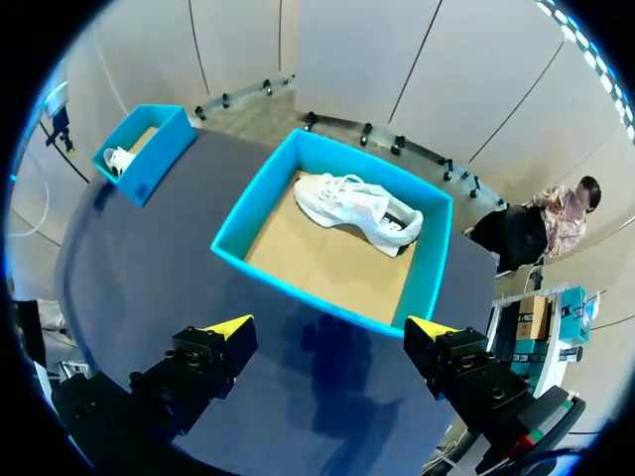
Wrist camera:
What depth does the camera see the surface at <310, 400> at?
around 0.35 m
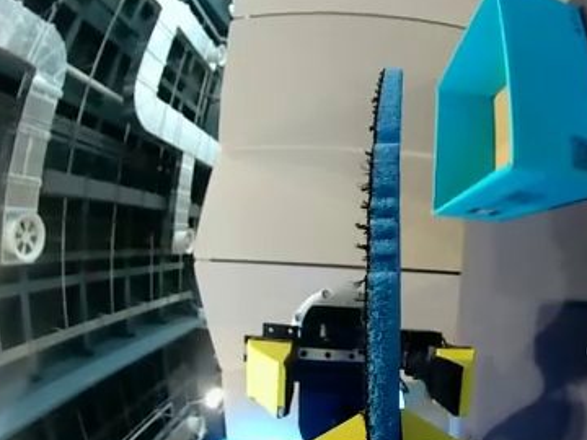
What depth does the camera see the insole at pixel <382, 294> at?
around 0.07 m
